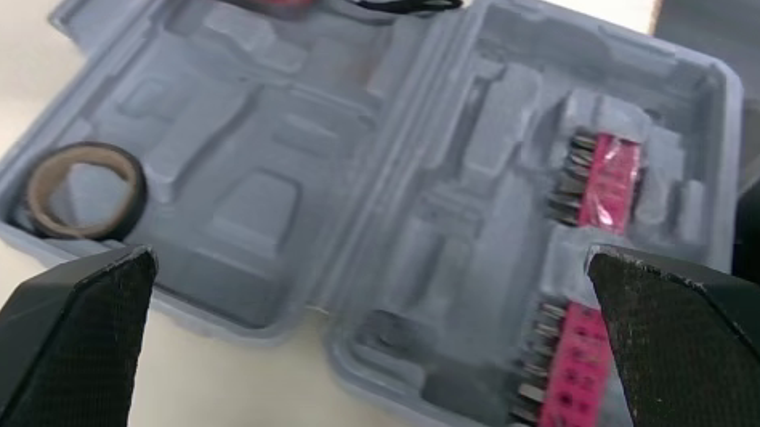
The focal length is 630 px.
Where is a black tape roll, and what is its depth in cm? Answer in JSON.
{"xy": [50, 170], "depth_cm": 22.9}
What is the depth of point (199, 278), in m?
0.22
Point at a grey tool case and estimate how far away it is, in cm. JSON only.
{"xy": [353, 162], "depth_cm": 24.2}
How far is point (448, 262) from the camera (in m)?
0.22
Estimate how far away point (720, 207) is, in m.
0.23
